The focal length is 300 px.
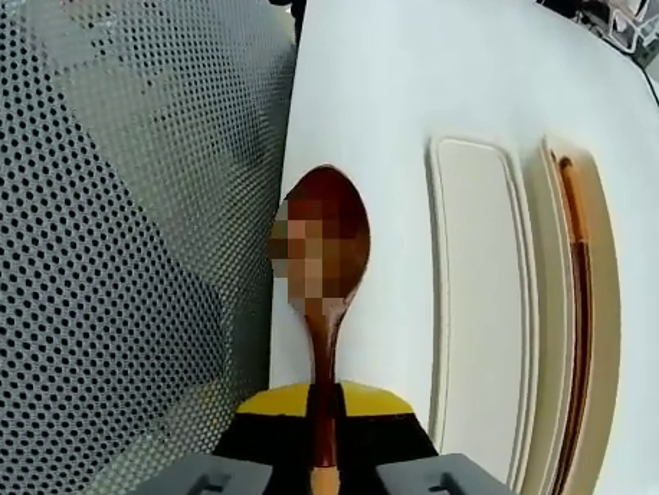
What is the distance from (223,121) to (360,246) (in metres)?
0.089

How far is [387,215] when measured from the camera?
14.9cm

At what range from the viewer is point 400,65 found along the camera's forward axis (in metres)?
0.184

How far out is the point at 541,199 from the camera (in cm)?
14.8

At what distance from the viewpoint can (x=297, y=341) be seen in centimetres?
13.1

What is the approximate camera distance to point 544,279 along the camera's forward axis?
0.140 meters

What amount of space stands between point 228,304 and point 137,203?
63 mm

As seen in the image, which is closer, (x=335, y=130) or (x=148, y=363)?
(x=148, y=363)

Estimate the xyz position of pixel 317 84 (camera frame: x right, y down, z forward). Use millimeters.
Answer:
(-7, -104, 175)

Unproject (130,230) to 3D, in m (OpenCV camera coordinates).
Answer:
(-0.068, -0.006, 0.088)

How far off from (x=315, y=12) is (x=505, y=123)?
17.8 centimetres

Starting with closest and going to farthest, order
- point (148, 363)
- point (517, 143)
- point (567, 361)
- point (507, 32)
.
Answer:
point (148, 363) → point (567, 361) → point (517, 143) → point (507, 32)

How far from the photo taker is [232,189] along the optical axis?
0.463 ft

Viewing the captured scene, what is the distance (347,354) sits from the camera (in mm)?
130

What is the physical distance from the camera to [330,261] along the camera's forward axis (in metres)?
0.125

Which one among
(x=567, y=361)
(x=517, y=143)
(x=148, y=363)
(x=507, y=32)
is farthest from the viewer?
(x=507, y=32)

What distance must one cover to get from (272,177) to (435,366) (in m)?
0.130

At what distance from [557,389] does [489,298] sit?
6.7cm

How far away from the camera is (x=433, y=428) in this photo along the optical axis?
120 mm

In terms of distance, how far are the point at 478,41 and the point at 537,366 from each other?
0.261 metres

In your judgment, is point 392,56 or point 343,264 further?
point 392,56

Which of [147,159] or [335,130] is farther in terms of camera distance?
[335,130]

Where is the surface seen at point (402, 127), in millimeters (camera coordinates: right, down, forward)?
(43, -71, 166)
